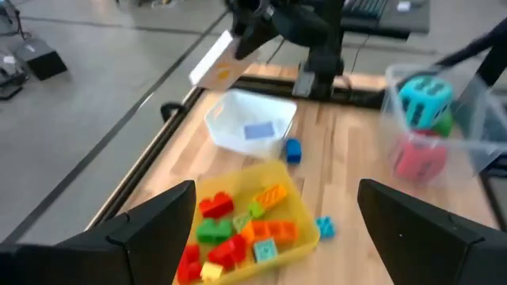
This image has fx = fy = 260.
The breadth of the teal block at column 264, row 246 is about 3.8cm.
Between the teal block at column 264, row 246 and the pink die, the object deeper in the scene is the pink die.
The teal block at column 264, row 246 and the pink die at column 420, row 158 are 33.9cm apart.
